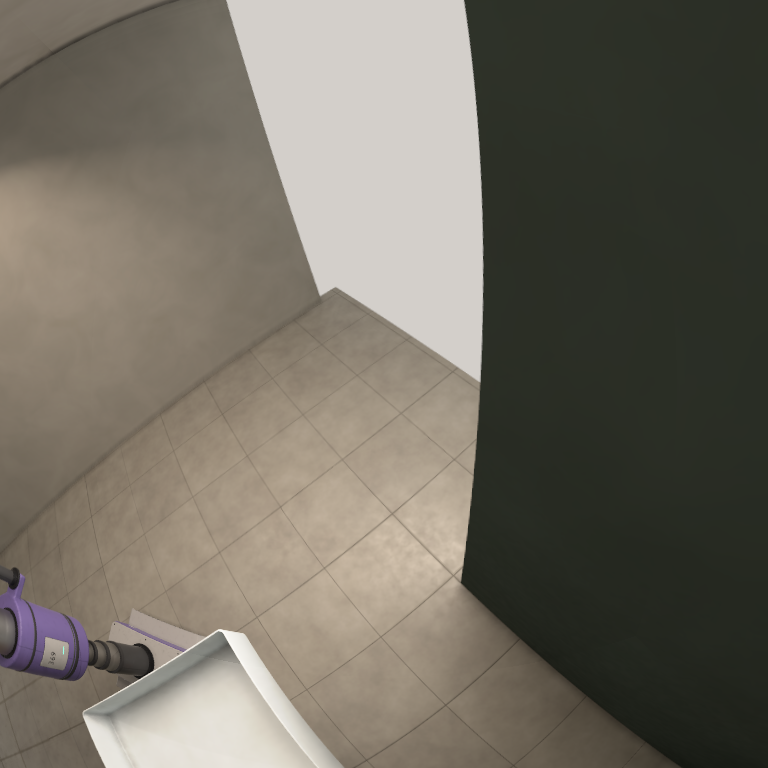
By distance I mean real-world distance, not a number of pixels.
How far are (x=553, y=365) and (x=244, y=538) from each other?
1998mm

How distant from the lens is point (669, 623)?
1.152 feet

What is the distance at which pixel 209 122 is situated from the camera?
5.640 ft

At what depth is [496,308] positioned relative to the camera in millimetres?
338

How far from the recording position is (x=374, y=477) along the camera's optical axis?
6.527 feet

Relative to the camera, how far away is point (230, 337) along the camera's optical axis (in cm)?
271.5

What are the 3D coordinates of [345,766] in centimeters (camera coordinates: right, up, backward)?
(-17.1, -169.4, -102.0)

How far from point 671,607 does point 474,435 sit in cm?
172.1

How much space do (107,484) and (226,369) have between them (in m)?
1.346

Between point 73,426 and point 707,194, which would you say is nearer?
point 707,194

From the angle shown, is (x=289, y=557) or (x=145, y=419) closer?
(x=289, y=557)

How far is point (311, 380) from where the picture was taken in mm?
2535

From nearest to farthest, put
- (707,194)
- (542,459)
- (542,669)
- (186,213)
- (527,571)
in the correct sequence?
(707,194) < (542,459) < (527,571) < (542,669) < (186,213)

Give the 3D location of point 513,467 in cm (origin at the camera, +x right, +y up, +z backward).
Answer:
(18.3, -11.8, -49.8)

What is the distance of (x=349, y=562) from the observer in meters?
1.700

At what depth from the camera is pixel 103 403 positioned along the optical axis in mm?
2211

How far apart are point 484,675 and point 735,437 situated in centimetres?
163.7

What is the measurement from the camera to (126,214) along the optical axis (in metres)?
1.715

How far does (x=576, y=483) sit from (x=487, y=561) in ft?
2.157

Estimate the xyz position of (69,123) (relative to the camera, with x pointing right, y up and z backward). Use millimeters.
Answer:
(-1729, 1432, -1156)

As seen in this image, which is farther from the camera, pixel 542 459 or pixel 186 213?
pixel 186 213

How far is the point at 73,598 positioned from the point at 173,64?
346.7 cm

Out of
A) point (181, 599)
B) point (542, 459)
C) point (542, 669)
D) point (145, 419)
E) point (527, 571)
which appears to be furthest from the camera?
point (145, 419)
